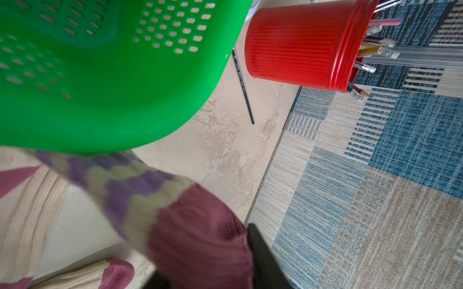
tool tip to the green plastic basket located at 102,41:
0.159 metres
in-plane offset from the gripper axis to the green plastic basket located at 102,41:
left: 0.095 metres, up: 0.096 metres
